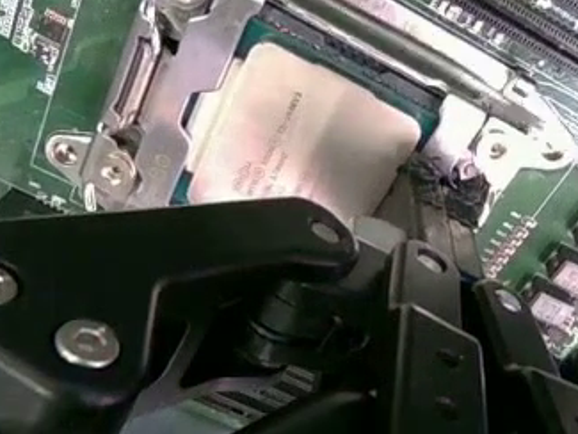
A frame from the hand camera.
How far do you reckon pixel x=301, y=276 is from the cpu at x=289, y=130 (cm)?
5.0
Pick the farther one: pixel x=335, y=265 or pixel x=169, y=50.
pixel x=169, y=50
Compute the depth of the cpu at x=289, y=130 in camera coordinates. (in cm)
14.8
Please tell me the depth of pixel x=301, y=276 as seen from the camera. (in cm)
10.6
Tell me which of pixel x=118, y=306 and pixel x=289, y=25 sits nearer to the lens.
pixel x=118, y=306
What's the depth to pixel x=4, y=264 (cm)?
7.9
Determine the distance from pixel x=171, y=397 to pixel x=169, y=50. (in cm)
7.6
